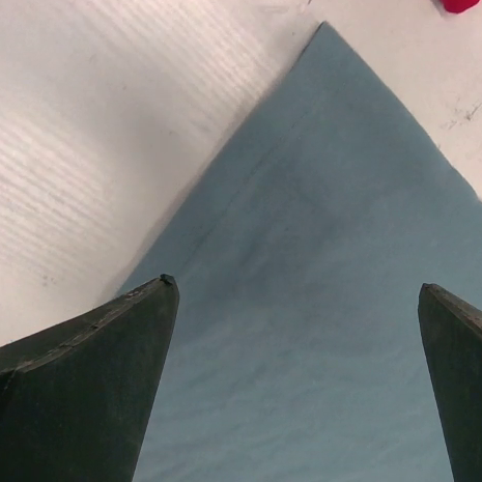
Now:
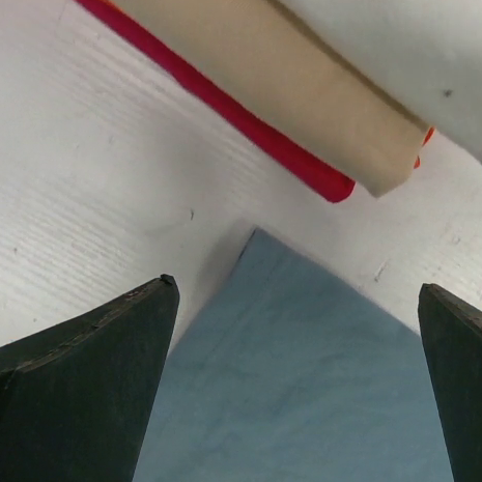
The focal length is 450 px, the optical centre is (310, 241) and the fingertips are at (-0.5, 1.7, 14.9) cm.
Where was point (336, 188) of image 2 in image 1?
out of view
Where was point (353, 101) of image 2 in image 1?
out of view
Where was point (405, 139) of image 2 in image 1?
out of view
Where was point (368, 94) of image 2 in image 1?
out of view
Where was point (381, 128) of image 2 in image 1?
out of view
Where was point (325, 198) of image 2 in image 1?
[444, 6]
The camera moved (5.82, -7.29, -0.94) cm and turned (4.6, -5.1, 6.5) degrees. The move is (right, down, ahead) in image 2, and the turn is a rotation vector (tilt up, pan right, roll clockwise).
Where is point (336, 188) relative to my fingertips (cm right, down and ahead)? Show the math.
In image 1: out of view, so can't triangulate
Estimated depth ~ 19.4 cm
Right of the camera = (x - centre x) * depth / focal length = (336 - 310) * 19.4 / 450 = 1.1 cm
Down from the camera = (y - centre y) * depth / focal length = (188 - 241) * 19.4 / 450 = -2.3 cm
Offset = (right, down, depth) - fingertips = (1.1, -2.3, 19.4) - (-0.5, 1.7, 14.9) = (1.6, -4.0, 4.5) cm
Between the fingers? no
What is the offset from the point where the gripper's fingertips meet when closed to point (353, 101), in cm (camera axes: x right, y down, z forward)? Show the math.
In image 1: out of view, so can't triangulate
Estimated depth ~ 13.2 cm
Right of the camera = (x - centre x) * depth / focal length = (353 - 310) * 13.2 / 450 = 1.3 cm
Down from the camera = (y - centre y) * depth / focal length = (101 - 241) * 13.2 / 450 = -4.1 cm
Offset = (right, down, depth) - fingertips = (1.3, -4.1, 13.2) - (-0.5, 1.7, 14.9) = (1.8, -5.8, -1.7) cm
Between the fingers? no
